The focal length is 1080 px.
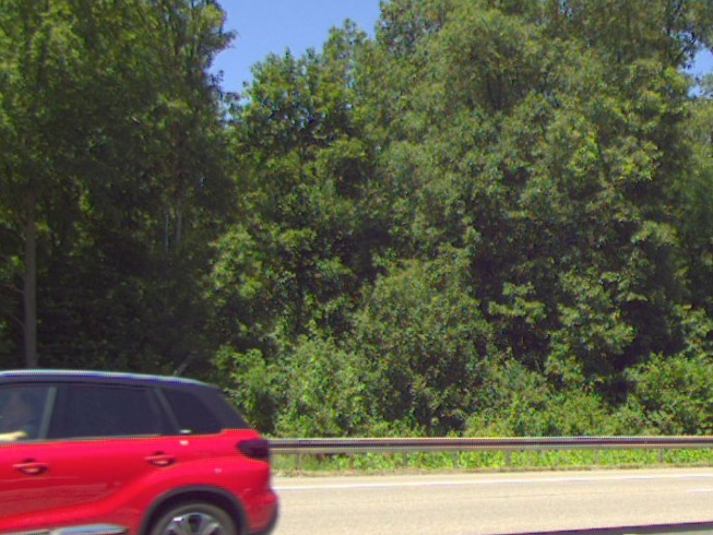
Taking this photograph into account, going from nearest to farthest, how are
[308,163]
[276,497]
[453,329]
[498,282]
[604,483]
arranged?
[276,497]
[604,483]
[453,329]
[498,282]
[308,163]

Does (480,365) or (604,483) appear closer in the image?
(604,483)

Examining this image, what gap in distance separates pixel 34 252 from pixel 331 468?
40466 millimetres

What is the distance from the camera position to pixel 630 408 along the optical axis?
1773 inches

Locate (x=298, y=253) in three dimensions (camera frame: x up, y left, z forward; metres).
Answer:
(0.58, 2.76, 54.91)

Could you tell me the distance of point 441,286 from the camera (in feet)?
148

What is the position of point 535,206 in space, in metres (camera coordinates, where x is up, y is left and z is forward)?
(2.65, -8.20, 48.51)

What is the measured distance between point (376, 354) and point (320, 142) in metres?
13.2

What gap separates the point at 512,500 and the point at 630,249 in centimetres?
3835

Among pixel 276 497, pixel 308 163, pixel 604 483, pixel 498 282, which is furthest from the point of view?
pixel 308 163

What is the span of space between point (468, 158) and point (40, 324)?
19.9 metres

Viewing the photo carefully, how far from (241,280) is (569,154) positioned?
707 inches

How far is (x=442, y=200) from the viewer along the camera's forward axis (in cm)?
5279

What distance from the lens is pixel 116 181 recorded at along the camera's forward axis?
165 feet

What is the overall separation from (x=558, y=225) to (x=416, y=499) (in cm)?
4800

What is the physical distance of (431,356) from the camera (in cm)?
4334

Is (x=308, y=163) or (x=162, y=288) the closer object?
(x=162, y=288)

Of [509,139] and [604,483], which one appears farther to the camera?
[509,139]

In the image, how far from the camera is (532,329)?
1910 inches

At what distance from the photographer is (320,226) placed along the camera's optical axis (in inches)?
2206

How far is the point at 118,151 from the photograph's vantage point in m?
45.3

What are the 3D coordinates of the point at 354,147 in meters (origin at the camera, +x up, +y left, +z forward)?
(5.53, -0.04, 53.34)

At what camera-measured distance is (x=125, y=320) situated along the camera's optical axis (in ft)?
162
